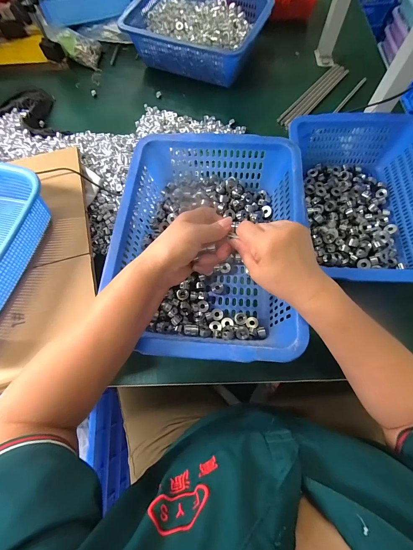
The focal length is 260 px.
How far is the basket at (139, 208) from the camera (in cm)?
42.6
